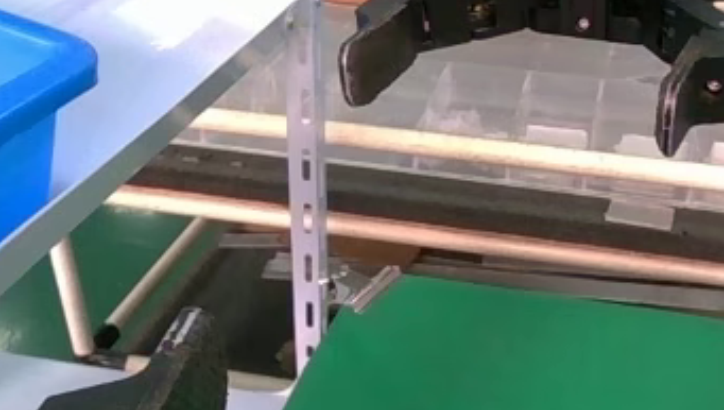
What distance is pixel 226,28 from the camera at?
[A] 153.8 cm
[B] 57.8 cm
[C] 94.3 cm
[B] 57.8 cm
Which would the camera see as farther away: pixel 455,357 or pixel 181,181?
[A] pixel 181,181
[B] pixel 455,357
[A] pixel 181,181
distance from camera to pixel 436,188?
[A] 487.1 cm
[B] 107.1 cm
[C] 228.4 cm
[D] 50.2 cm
[B] 107.1 cm
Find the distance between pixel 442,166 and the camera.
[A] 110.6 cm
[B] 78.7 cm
[A] 110.6 cm
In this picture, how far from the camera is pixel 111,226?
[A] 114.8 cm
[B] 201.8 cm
[B] 201.8 cm
